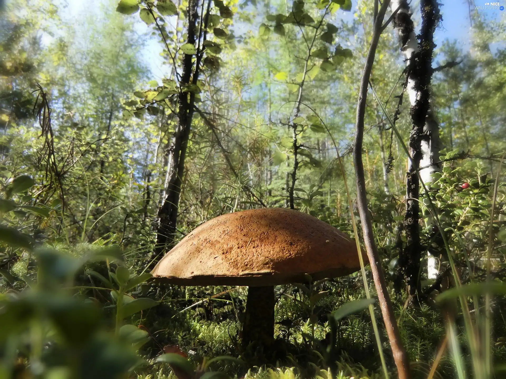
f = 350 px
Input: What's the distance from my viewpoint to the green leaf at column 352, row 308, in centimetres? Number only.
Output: 15.7
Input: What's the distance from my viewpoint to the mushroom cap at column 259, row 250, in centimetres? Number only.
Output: 23.8
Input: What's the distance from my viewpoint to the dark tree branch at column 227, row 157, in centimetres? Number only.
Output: 52.8
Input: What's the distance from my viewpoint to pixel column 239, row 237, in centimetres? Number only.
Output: 25.3
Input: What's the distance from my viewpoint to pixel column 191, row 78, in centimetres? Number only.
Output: 49.0
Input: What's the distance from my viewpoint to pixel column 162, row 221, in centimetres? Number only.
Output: 43.5
